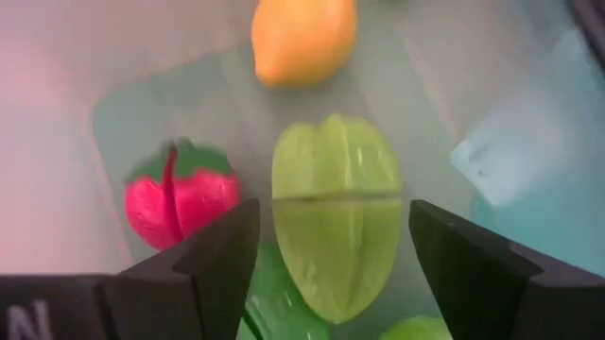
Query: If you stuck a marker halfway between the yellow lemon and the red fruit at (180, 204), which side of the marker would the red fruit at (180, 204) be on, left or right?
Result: left
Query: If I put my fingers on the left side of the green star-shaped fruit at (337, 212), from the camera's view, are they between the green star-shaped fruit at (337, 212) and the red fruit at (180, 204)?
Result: yes
